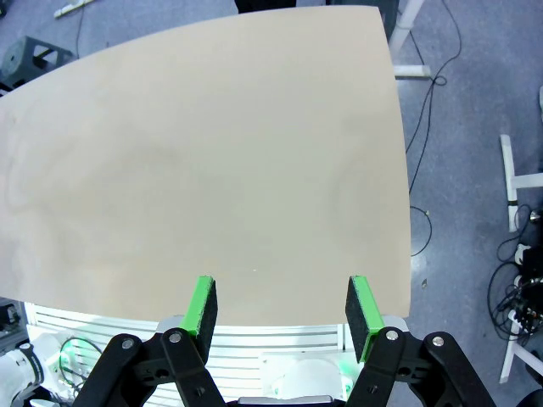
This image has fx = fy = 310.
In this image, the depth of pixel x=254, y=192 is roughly 0.524m.
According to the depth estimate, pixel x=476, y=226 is 1.298m from the camera.
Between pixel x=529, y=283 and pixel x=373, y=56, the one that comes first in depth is pixel x=373, y=56.
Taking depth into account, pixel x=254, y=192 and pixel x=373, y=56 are 0.333m apart.
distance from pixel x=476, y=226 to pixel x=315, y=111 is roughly 1.251m
